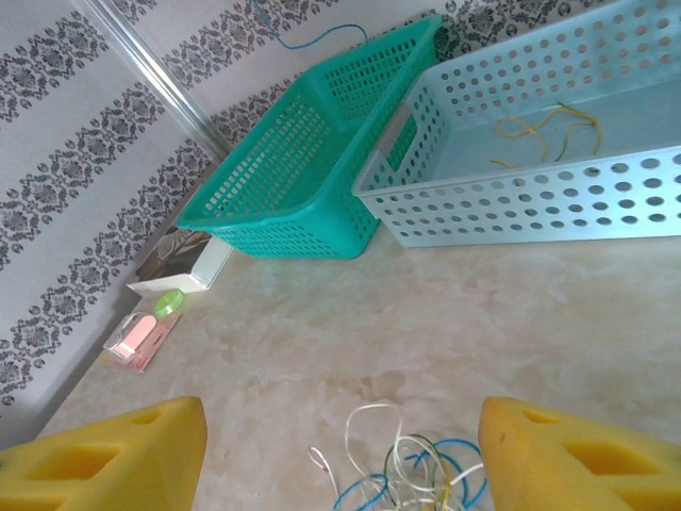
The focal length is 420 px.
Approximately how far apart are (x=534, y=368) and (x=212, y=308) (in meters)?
0.402

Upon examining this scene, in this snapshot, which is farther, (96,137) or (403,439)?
(96,137)

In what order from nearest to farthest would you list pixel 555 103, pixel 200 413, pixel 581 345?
1. pixel 200 413
2. pixel 581 345
3. pixel 555 103

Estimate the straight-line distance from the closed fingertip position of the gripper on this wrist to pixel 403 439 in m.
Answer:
0.216

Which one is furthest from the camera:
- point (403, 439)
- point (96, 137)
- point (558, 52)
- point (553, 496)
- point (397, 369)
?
point (96, 137)

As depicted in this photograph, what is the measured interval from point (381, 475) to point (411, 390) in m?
0.063

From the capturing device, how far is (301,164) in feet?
2.114

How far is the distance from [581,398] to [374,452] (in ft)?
0.453

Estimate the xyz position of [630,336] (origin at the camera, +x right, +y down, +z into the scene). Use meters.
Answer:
(0.175, 0.047, 0.251)

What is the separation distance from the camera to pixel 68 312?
668 millimetres

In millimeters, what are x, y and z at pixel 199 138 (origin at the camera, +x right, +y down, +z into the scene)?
(-292, -250, 862)

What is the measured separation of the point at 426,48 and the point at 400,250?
241 millimetres

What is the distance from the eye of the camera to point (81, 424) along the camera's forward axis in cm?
52.8

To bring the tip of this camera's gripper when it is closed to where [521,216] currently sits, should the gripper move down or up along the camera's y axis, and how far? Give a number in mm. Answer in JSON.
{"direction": "up", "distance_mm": 68}

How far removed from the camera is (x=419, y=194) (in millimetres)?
338

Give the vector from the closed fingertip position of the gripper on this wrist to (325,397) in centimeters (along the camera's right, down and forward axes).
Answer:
(-1.4, 7.9, 25.3)

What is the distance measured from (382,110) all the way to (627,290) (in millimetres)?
265

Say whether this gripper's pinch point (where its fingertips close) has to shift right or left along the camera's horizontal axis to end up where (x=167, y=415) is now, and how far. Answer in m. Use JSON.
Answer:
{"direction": "left", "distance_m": 0.034}

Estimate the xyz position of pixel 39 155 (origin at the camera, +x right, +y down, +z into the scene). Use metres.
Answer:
(-0.472, -0.163, 0.649)

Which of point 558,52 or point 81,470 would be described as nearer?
point 81,470

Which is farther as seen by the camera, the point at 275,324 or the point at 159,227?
the point at 159,227

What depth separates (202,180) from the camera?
874 mm

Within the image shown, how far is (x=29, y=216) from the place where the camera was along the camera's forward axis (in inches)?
24.96

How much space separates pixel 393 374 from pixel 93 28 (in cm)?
78.6

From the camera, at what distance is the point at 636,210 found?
10.57 inches

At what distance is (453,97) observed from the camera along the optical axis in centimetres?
47.6

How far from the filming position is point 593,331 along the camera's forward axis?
0.265 m
